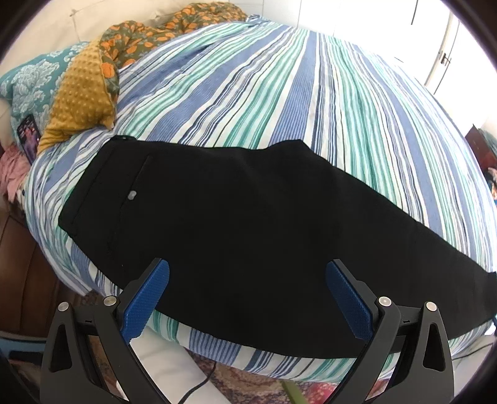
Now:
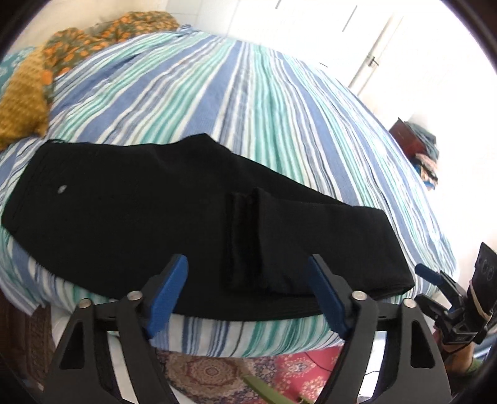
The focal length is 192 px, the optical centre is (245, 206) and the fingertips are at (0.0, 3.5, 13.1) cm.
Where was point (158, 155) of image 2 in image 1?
[246, 161]
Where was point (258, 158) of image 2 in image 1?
[354, 171]
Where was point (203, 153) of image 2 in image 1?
[297, 162]
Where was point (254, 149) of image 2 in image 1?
[350, 160]
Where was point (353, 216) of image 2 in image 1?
[437, 247]
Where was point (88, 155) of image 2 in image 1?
[163, 158]
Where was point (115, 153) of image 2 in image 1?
[193, 156]
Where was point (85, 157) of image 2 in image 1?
[159, 160]
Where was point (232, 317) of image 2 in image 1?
[304, 354]
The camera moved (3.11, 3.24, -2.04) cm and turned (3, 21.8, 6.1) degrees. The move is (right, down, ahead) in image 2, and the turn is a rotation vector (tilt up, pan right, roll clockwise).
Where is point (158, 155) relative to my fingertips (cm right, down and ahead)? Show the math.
Same point in image 1: (246, 161)
Lens distortion: too large to triangulate
Depth by eye ≈ 23.4 cm
Right of the camera ≈ -11.9 cm
Down from the camera ≈ -6.8 cm
Offset = (right, down, depth) - fingertips = (-11.9, -6.8, 23.4) - (0.0, 3.5, 13.1) = (-11.9, -10.3, 10.3) cm
Between the fingers? no
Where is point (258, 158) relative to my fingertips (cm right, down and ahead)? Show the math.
Same point in image 1: (354, 171)
Lens distortion: too large to triangulate
Depth by eye ≈ 32.7 cm
Right of the camera ≈ 2.3 cm
Down from the camera ≈ -8.3 cm
Offset = (right, down, depth) - fingertips = (2.3, -8.3, 32.7) - (0.0, 3.5, 13.1) = (2.3, -11.8, 19.6) cm
Between the fingers? no
